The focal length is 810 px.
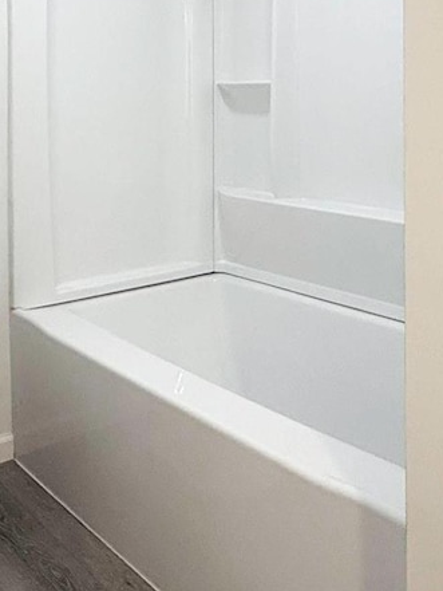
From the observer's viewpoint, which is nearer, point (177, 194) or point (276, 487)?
point (276, 487)

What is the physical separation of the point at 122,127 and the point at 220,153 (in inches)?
17.4

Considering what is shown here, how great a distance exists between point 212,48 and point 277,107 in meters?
0.42

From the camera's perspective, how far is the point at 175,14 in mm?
2871

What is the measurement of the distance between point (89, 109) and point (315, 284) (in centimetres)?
97

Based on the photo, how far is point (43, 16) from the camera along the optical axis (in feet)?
8.12

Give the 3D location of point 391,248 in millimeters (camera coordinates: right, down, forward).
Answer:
(509, -145, 2497)

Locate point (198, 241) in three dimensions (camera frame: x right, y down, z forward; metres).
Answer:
(-0.09, -0.21, 3.08)

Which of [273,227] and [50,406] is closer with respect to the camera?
[50,406]

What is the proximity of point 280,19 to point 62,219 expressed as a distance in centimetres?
100

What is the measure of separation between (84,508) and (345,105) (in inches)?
58.0

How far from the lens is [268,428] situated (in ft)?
5.73

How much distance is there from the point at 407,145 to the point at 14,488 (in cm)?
185

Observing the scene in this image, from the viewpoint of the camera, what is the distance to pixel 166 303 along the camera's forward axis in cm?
288

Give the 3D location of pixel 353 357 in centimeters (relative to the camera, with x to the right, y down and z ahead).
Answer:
(40, 18, 256)

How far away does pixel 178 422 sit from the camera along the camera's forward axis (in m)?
1.88

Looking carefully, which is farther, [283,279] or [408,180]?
[283,279]

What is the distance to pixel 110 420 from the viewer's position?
2.14 metres

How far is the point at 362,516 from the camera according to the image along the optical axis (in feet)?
4.82

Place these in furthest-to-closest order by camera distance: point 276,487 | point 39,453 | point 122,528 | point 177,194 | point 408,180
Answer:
1. point 177,194
2. point 39,453
3. point 122,528
4. point 276,487
5. point 408,180

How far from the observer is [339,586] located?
1527 millimetres

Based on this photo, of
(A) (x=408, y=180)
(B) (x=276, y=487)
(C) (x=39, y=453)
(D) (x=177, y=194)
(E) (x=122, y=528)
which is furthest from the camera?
(D) (x=177, y=194)

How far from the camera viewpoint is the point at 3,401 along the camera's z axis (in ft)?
8.73
